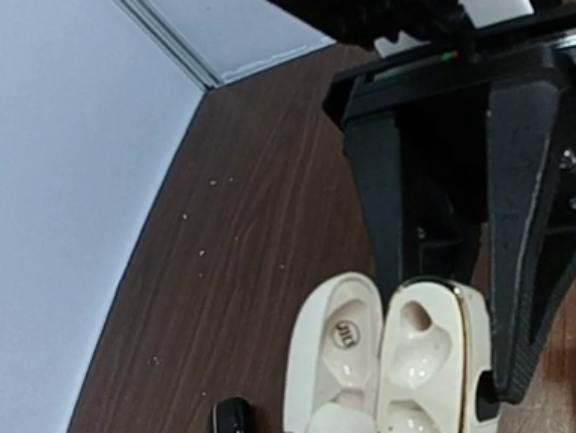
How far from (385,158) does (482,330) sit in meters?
0.057

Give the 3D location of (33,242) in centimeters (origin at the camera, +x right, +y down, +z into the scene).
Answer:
(-33.8, 3.7, 61.6)

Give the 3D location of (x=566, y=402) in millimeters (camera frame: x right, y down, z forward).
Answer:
(175, 121, 275)

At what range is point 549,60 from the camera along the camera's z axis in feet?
0.370

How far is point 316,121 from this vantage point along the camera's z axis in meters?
0.603

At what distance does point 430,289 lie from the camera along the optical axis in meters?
0.109

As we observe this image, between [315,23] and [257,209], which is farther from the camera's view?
[257,209]

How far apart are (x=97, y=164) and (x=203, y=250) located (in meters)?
0.240

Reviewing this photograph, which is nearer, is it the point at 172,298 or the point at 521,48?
the point at 521,48

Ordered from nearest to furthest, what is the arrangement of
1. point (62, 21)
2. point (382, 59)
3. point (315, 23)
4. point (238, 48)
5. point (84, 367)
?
point (315, 23), point (382, 59), point (84, 367), point (62, 21), point (238, 48)

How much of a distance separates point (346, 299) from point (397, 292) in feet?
0.040

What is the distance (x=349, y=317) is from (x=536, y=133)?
63 mm

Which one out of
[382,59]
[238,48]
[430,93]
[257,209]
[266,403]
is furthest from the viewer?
[238,48]

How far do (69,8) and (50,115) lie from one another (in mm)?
181

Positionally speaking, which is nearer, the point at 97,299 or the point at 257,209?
the point at 257,209

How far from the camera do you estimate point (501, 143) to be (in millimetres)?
115

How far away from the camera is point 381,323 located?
11.8cm

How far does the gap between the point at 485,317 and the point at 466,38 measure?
79mm

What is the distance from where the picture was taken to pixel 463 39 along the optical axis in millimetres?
133

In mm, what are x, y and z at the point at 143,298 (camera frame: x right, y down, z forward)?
(-185, 105, 625)

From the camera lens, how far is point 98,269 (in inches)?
27.00

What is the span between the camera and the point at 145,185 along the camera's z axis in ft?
2.527

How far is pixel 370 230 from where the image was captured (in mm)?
136
